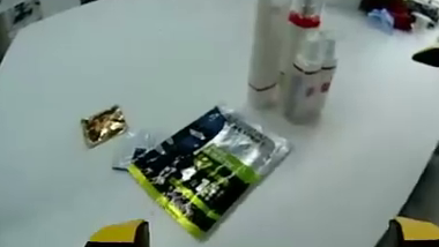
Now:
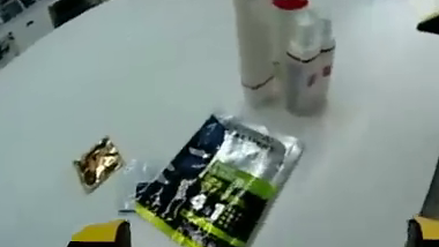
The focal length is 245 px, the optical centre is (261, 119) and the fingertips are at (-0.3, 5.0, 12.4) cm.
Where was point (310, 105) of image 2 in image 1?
[305, 115]
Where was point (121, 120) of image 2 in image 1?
[133, 94]
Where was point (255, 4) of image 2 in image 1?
[274, 18]
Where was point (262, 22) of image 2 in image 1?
[277, 35]
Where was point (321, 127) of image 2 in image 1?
[311, 135]
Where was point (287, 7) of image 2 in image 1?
[300, 25]
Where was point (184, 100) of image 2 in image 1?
[193, 90]
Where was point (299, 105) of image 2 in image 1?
[296, 114]
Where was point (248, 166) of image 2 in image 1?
[239, 154]
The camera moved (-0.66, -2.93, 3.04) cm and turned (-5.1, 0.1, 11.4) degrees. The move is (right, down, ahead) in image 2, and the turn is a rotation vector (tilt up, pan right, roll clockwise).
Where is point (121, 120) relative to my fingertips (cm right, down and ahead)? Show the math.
Same point in image 1: (133, 94)
Lens distortion: noticeable, but triangulation still works here
Without the rotation = (133, 94) rotated by (5.1, -0.1, -11.4) degrees = (127, 98)
Disparity in y = 98 − 120 = -22 px
Pixels from centre = 98 − 119 = -21 px
Depth = (focal length × move down − pixels from centre × move ahead) ÷ disparity = (245 × (-2.93) − (-21) × 3.04) ÷ (-22) = (-717.85 − (-63.84)) ÷ (-22) = -654.01 ÷ (-22) = 29.7 cm
Right of the camera ≈ -19.1 cm
Down from the camera ≈ 0.1 cm
From the fingertips = (right, down, depth) − fingertips = (-19.1, 0.1, 29.7) − (-0.3, 5.0, 12.4) = (-18.8, -4.9, 17.3) cm
Between the fingers? no
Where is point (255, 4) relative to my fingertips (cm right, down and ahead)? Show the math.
Same point in image 1: (274, 18)
Lens distortion: too large to triangulate
Estimated depth ≈ 22.2 cm
Right of the camera ≈ -0.5 cm
Down from the camera ≈ -11.4 cm
From the fingertips = (right, down, depth) − fingertips = (-0.5, -11.4, 22.2) − (-0.3, 5.0, 12.4) = (-0.2, -16.4, 9.8) cm
Between the fingers? no
